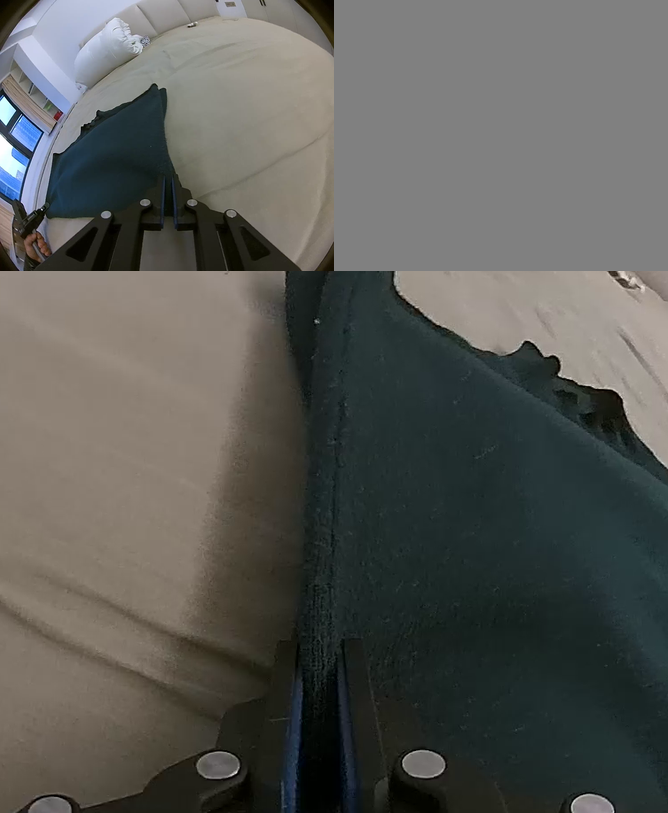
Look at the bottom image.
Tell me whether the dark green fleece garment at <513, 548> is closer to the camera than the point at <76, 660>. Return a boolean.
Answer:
False
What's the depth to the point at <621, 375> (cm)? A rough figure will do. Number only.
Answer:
59
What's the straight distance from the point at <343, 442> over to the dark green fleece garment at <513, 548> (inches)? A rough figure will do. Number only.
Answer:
3
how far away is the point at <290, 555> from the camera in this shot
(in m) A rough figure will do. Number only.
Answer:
0.17
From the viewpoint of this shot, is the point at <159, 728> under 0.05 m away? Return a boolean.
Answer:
False
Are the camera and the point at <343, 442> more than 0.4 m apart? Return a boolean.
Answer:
False
